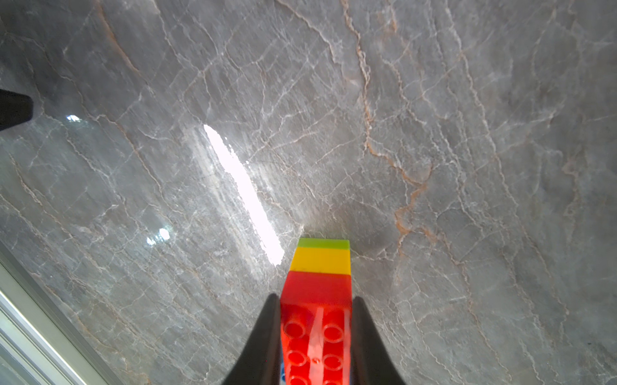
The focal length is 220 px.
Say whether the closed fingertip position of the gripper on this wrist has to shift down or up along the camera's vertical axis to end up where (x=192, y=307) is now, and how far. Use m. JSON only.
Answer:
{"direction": "down", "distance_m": 0.034}

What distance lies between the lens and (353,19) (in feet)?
0.31

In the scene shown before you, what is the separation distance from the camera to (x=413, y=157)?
0.364ft

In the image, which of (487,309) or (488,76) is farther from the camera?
(487,309)

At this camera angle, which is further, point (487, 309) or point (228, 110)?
point (487, 309)

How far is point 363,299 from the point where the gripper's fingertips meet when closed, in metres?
0.06

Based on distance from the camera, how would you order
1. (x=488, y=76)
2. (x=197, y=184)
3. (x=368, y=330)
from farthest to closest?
(x=197, y=184)
(x=488, y=76)
(x=368, y=330)

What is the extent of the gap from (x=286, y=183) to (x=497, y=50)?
11.2 centimetres

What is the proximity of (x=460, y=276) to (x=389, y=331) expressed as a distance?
0.06 m

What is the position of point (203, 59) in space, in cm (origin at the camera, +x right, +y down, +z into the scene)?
(-5.4, -5.8, 10.6)

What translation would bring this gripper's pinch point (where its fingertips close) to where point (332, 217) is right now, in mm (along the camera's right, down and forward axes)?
(10, -34, 31)

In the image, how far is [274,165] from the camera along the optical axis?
4.71 inches

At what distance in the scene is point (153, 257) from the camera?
0.490ft

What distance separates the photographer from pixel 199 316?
0.536ft

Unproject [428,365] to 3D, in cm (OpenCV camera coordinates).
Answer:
(8.2, 12.1, 15.7)

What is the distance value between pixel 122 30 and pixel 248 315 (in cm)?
17.3

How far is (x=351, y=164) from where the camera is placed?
115 millimetres

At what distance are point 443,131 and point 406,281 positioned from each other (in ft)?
0.28

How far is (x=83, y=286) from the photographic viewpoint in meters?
0.17

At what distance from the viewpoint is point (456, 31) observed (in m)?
0.09

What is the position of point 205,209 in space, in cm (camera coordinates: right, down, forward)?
(-6.7, 1.3, 13.3)

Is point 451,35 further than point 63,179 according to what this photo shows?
No

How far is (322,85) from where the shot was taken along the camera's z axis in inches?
4.11

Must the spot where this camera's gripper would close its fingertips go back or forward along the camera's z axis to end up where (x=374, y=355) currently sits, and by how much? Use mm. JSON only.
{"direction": "back", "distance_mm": 30}

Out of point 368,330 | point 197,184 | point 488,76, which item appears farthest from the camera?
point 197,184

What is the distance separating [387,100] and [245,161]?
0.08 metres

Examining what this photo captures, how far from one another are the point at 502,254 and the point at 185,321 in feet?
0.72
